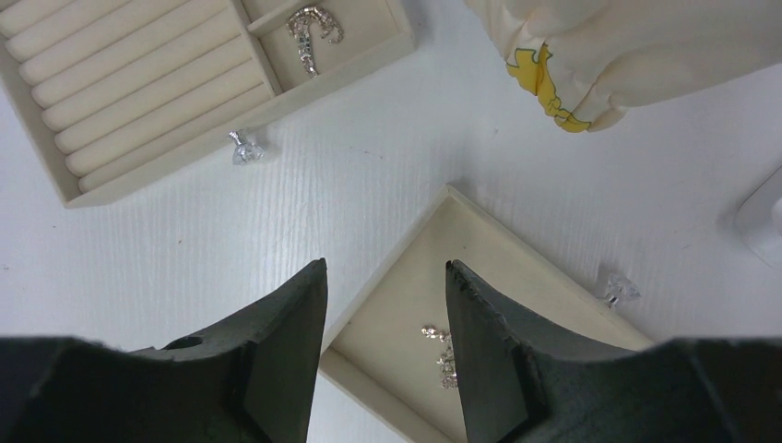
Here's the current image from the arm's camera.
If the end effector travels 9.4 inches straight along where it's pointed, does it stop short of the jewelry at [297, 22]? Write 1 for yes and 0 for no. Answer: 0
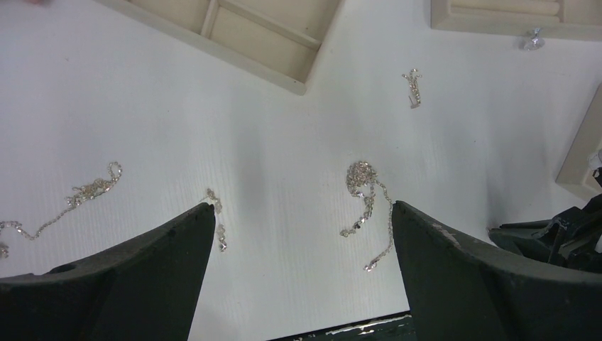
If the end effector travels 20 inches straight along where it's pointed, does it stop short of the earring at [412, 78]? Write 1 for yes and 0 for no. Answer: 0
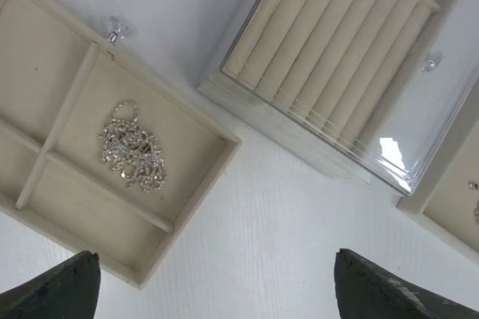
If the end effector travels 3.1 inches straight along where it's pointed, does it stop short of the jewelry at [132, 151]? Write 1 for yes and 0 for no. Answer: 1
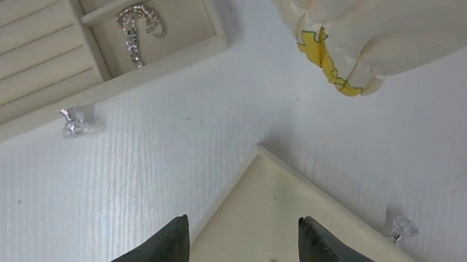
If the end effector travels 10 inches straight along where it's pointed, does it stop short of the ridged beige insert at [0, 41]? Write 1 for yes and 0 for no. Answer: 0
